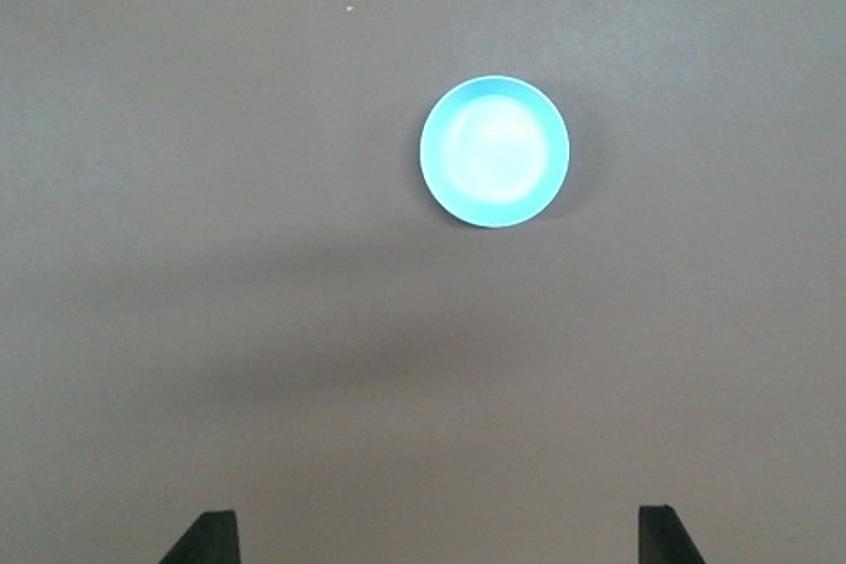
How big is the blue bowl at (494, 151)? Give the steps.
Physical size: about 12.5 cm
Edge pixels: (494, 76), (494, 228)
Apparent size = 228 - 76 = 152 px
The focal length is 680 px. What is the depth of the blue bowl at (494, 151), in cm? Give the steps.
Distance from the camera = focal length * physical size / apparent size = 680 * 12.5 / 152 = 55.9 cm
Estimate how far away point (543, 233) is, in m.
0.603
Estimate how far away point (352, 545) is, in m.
0.662
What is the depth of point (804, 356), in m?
0.619
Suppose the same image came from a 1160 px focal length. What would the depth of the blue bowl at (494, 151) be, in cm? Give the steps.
Distance from the camera = focal length * physical size / apparent size = 1160 * 12.5 / 152 = 95.4 cm
